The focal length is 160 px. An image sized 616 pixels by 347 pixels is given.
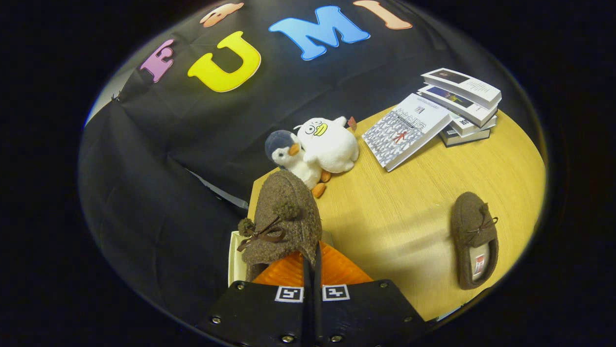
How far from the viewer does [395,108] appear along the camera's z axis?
0.43 meters

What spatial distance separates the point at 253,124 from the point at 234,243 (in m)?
0.60

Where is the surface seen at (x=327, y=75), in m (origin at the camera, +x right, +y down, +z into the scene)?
(0.080, -0.472, 0.554)

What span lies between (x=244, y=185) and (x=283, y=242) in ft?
3.05

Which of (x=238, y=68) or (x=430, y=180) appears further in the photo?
(x=238, y=68)

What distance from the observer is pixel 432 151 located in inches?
13.17

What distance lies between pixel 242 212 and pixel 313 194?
709 mm

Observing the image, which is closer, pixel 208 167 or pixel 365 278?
pixel 365 278

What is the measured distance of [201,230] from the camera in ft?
2.27

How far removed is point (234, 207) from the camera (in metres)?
0.95

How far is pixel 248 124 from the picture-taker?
69.2 cm

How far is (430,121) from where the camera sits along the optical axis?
30.0 centimetres

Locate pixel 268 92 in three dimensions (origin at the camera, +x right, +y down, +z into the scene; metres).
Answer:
(-0.170, -0.402, 0.598)

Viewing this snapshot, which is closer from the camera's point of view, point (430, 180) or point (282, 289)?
point (282, 289)

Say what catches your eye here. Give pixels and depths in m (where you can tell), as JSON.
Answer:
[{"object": "storage box", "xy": [235, 258]}, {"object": "wooden table", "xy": [401, 214], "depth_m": 0.312}]

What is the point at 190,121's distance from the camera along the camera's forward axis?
625 millimetres

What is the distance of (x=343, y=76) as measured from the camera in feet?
1.82

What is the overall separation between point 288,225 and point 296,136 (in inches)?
13.97
